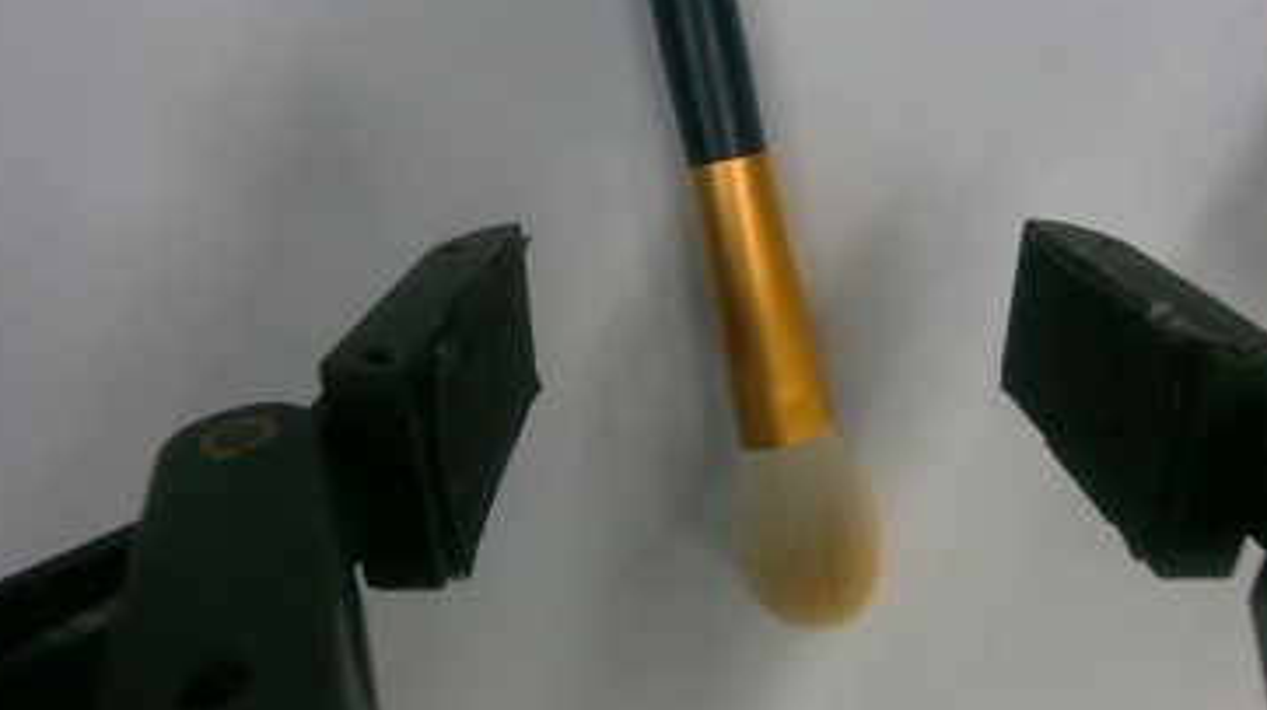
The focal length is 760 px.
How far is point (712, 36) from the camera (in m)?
0.110
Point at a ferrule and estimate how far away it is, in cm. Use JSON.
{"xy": [757, 306], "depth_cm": 11.6}
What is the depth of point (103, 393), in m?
0.124
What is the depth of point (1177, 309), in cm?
7.6
